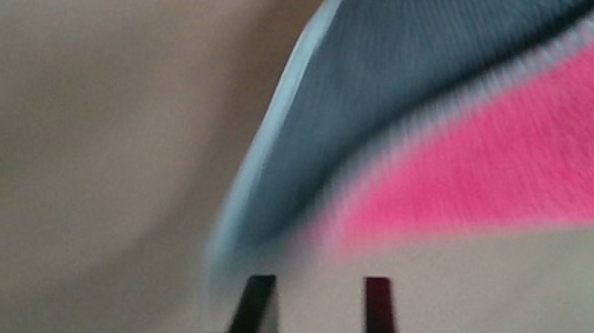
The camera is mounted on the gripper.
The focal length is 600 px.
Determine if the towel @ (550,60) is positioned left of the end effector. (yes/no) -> no
